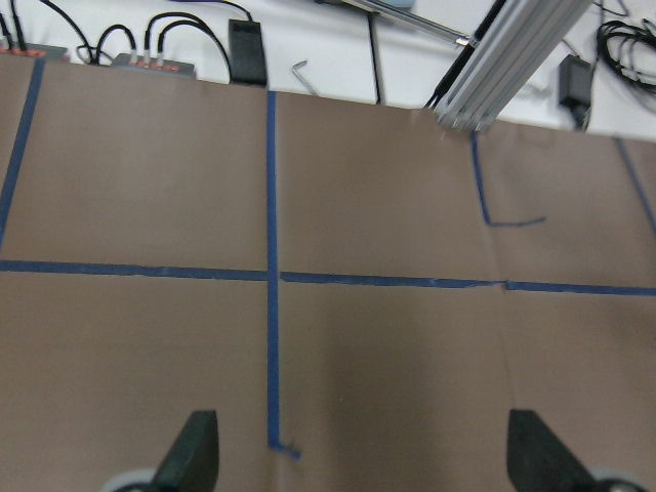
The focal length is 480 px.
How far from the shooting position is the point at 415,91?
72.5 cm

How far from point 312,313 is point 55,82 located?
0.367m

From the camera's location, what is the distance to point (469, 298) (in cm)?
53.4

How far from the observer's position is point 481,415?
48.0 cm

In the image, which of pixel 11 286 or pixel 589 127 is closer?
pixel 11 286

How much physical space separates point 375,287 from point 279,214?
129 millimetres

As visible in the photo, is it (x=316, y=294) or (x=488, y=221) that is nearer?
(x=316, y=294)

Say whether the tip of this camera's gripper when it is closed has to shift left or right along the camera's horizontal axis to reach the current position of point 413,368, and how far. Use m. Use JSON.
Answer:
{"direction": "right", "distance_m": 0.071}

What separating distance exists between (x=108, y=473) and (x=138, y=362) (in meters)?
0.087

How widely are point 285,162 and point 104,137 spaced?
19.1 centimetres

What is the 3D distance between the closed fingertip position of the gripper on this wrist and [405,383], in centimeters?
32.6

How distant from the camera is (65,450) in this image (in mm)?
365

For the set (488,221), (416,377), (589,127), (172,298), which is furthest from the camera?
(589,127)

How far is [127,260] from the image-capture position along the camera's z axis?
44.3 centimetres

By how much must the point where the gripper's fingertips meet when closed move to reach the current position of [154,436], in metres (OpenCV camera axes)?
(-0.156, 0.096, 0.226)

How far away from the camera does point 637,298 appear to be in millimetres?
606

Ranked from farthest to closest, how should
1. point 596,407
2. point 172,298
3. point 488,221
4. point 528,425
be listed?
point 488,221, point 596,407, point 172,298, point 528,425

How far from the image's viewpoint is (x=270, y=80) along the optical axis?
2.154 ft

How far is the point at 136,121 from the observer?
512 millimetres

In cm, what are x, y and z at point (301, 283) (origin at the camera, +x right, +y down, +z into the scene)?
(-2.9, 3.6, 48.3)

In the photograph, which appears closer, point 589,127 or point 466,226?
point 466,226

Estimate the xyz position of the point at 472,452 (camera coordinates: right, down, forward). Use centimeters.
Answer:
(13.7, 19.8, 46.1)

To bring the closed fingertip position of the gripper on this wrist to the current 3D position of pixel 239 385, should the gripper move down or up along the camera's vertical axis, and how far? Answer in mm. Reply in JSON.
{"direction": "down", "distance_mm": 65}

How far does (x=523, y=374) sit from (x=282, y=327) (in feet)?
0.873

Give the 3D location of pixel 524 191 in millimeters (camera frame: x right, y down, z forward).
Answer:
(258, -76, 632)

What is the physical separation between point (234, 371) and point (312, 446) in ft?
0.312

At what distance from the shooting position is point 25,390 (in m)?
0.375
